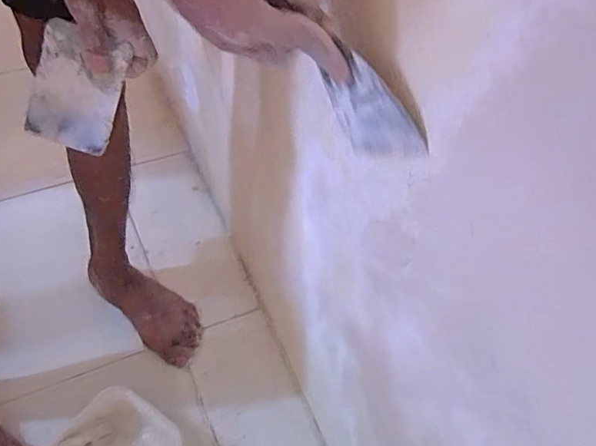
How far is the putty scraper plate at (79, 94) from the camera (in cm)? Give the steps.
Edge pixels: (76, 25), (45, 140)
Physical size ≈ 10.7 cm
Size in pixels = sqrt((76 - 45)^2 + (140 - 25)^2) = 119 px
Focal length ≈ 510 px
Distance from the camera = focal length * physical size / size in pixels = 510 * 10.7 / 119 = 45.9 cm
